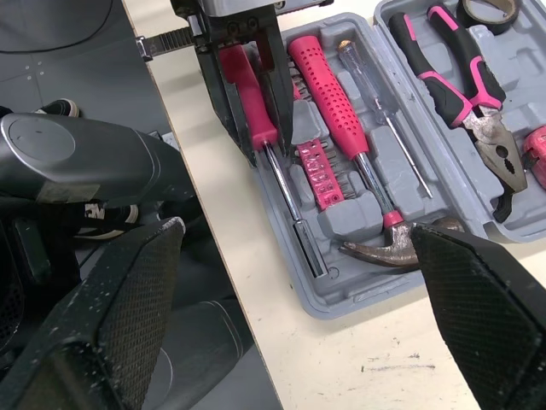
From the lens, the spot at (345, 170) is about 22 centimeters away.
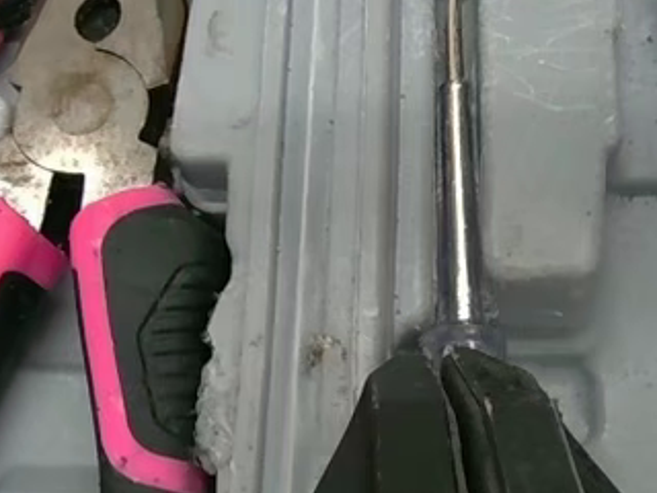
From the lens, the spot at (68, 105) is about 13 centimeters away.
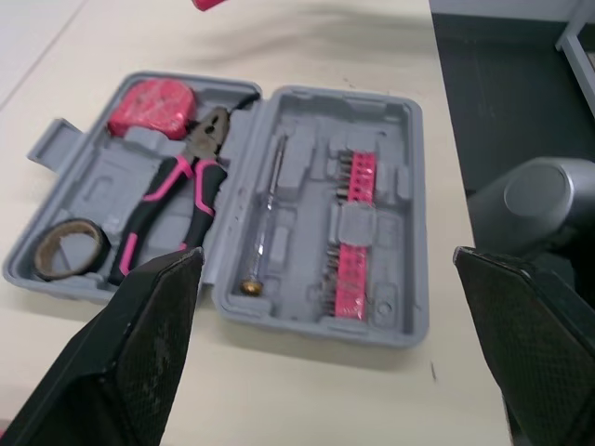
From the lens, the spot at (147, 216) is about 23 centimeters away.
